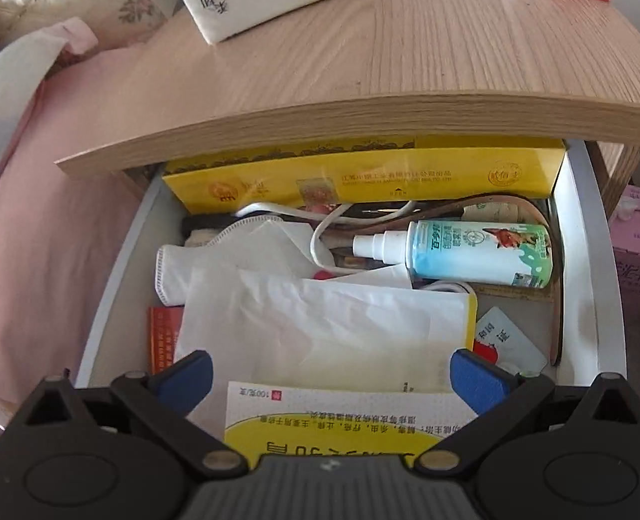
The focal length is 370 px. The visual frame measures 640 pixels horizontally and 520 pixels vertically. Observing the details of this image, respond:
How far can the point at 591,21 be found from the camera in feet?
0.456

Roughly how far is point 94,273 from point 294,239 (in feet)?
0.807

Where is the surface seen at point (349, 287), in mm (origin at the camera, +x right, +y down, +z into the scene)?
(18, 17, 234)

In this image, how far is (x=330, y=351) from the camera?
8.87 inches

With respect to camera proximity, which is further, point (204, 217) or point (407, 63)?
point (204, 217)

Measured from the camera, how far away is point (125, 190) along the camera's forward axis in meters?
0.396

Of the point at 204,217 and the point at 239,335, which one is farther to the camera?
the point at 204,217

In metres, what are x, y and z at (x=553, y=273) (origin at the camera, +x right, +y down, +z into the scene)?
(0.152, 0.008, 0.208)

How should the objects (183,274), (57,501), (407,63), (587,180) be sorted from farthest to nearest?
(183,274)
(587,180)
(407,63)
(57,501)

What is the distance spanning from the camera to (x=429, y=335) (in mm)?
212

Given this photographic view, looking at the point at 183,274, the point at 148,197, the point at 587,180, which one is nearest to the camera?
the point at 587,180

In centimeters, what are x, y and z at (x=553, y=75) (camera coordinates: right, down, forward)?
(10.1, -8.1, 12.4)

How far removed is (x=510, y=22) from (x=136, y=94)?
0.247 metres

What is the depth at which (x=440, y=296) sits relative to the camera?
21.4 cm

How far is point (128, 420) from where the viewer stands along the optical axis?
72 millimetres

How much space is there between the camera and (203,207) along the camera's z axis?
0.921 feet

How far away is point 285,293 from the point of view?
23.9 centimetres

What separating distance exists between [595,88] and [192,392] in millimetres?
196

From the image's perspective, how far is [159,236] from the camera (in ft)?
0.917

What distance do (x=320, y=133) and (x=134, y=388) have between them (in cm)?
13.7

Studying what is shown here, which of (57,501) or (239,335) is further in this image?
(239,335)

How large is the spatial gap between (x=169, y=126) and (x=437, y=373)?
20.8 cm

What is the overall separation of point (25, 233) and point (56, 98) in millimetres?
210
